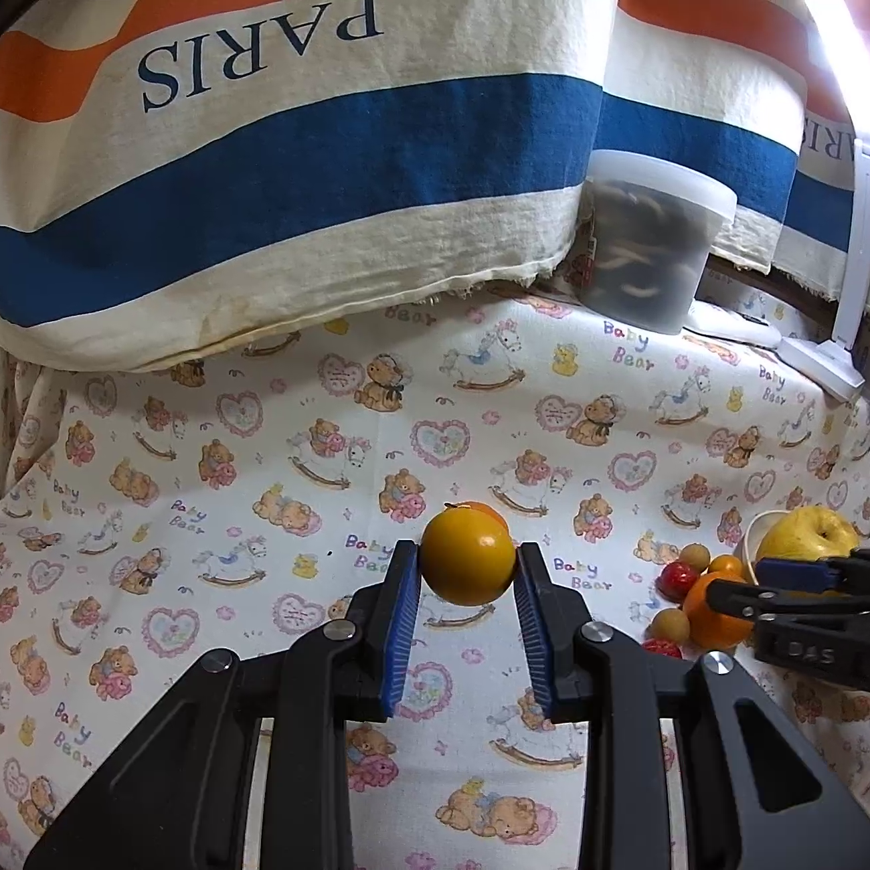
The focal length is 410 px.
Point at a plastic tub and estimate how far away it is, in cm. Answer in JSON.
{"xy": [656, 251], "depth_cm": 20.6}
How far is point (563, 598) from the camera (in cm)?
9.1
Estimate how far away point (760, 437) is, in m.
0.254
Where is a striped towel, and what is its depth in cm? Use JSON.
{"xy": [264, 181], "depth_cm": 14.0}
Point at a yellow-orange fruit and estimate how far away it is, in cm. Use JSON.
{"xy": [468, 564], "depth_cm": 10.7}
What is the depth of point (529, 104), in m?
0.138
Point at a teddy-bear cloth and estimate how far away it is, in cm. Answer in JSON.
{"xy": [251, 469], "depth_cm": 24.9}
